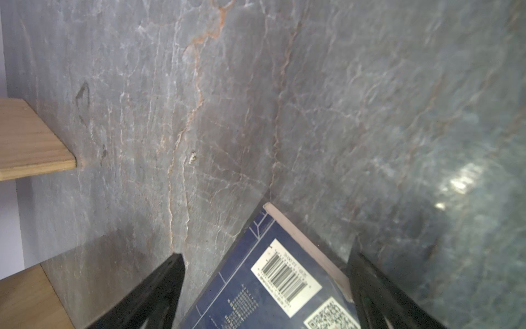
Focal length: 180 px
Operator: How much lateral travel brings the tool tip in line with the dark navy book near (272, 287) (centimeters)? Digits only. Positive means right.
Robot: +0.6
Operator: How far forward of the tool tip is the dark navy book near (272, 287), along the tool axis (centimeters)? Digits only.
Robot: 0.9
